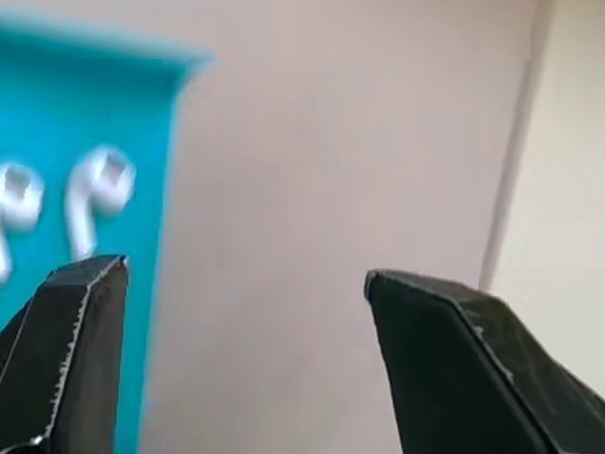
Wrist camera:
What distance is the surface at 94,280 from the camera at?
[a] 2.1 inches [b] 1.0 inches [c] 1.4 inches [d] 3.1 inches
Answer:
d
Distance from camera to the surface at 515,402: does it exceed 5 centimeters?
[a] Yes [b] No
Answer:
a
